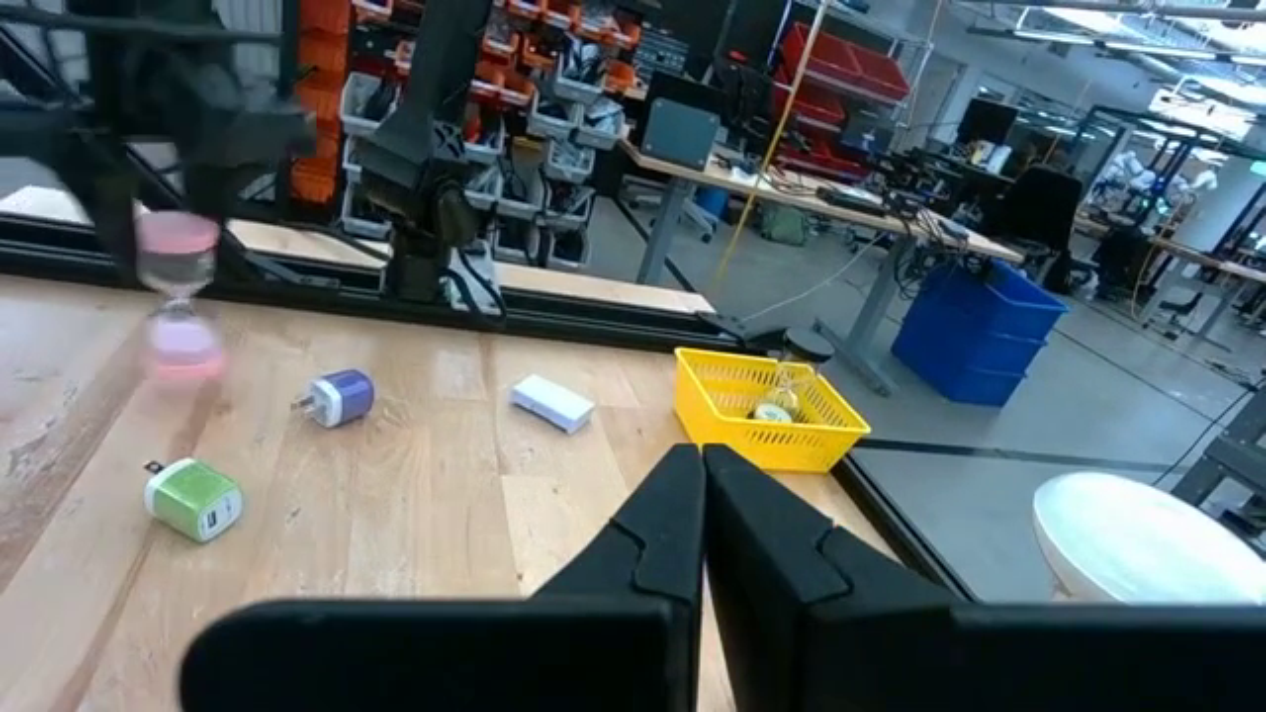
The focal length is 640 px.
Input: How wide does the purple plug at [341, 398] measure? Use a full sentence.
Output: The breadth of the purple plug at [341, 398] is about 1.9 inches.
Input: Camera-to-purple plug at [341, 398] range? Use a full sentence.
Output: Looking through the camera, the purple plug at [341, 398] is about 17.1 inches away.
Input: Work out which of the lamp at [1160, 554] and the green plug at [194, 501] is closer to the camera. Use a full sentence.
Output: Comparing the lamp at [1160, 554] with the green plug at [194, 501], the nearer to the camera is the lamp.
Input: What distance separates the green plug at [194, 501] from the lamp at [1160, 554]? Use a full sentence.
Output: Measured point to point, the green plug at [194, 501] and the lamp at [1160, 554] are 17.8 inches apart.
